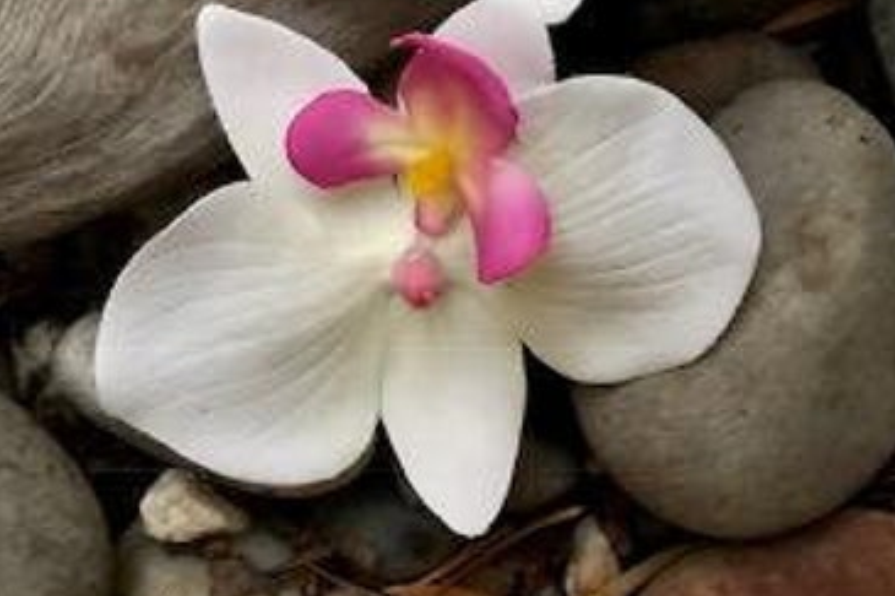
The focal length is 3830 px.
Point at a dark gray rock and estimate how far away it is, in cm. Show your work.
Location: (790, 332)
Opposite edges: (712, 533), (874, 121)
Apparent size = √((874 − 712)² + (533 − 121)²) = 443 px
Physical size ≈ 6.3 cm
Distance = focal length × physical size / apparent size = 3830 × 6.3 / 443 = 54.5 cm
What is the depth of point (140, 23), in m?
0.53
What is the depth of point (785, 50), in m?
0.58
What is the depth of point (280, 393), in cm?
54.0
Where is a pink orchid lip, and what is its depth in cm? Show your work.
Location: (432, 160)
Opposite edges: (324, 91), (540, 256)
Apparent size = √((540 − 324)² + (256 − 91)²) = 272 px
Physical size ≈ 3.7 cm
Distance = focal length × physical size / apparent size = 3830 × 3.7 / 272 = 52.1 cm
